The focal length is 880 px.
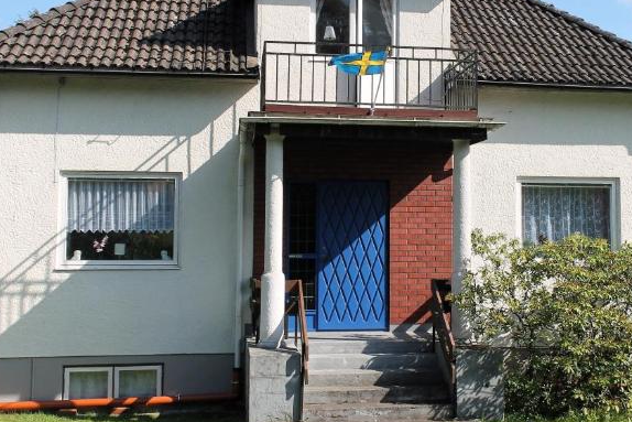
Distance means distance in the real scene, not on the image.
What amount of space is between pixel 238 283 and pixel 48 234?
2795 mm

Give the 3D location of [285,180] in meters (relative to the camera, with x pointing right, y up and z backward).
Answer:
(-0.46, 0.48, -13.54)

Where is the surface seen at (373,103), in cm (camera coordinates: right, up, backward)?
(84, 158, -1273)

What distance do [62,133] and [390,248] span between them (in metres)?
5.15

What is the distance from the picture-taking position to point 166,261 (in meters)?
13.2

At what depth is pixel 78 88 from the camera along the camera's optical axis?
13119 millimetres

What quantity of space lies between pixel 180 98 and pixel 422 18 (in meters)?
3.93

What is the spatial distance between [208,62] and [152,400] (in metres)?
4.91

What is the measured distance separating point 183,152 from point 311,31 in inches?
104

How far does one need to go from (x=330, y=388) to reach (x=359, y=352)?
3.04 ft

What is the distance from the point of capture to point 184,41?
13.6 m

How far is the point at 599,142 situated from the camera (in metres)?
14.0

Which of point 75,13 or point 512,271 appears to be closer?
point 512,271

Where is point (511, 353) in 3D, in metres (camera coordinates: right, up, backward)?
(2.57, -1.86, -11.45)

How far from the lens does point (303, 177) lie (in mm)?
13547

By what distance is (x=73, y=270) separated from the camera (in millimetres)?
13034

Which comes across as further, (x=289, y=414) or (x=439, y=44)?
(x=439, y=44)

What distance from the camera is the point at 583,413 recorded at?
10964 millimetres

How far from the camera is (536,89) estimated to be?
13.7 meters

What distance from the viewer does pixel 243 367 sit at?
12.8 meters
